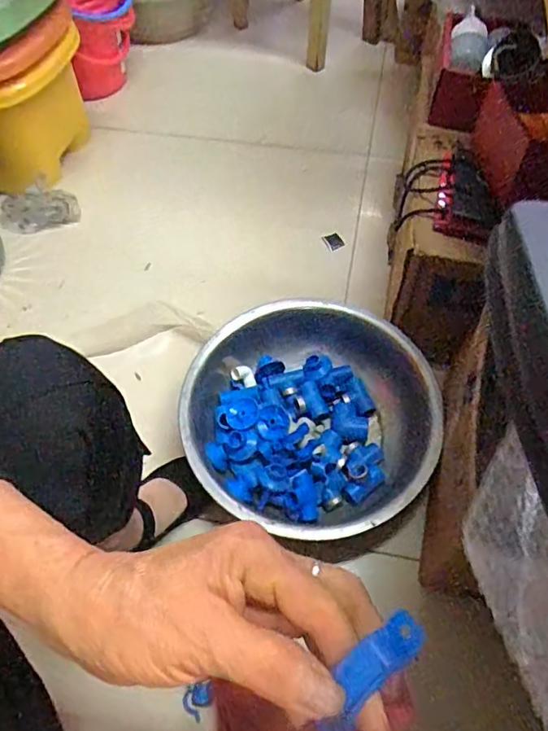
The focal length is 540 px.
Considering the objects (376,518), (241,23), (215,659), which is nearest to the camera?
(215,659)

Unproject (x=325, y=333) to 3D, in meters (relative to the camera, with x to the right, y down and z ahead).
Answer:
(0.079, -0.049, 0.822)

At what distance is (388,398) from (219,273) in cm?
47.6

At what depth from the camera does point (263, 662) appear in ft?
0.632

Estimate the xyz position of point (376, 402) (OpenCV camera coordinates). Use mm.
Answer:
(155, 56, 809)

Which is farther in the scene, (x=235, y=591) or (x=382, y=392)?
(x=382, y=392)

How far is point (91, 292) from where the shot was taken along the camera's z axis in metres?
1.034

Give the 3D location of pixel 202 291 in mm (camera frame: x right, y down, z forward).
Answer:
(-142, -148, 1073)

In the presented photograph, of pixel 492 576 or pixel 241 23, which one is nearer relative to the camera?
pixel 492 576

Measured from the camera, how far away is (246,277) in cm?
112.1

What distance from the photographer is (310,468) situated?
722mm

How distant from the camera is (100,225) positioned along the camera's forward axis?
1.114 m

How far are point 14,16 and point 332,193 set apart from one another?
65.9cm

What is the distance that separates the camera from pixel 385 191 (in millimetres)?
1138

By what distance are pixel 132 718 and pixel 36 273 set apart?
2.549ft

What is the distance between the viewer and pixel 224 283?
3.614 ft

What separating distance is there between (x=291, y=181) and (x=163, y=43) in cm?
58.5

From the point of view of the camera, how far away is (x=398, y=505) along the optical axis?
658mm

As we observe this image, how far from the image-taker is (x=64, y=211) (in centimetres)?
105.7

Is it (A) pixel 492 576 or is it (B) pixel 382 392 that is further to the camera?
(B) pixel 382 392

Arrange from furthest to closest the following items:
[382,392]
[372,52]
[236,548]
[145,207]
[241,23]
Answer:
[241,23] → [372,52] → [145,207] → [382,392] → [236,548]

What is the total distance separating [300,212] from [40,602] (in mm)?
1066

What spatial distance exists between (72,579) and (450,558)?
1.911ft
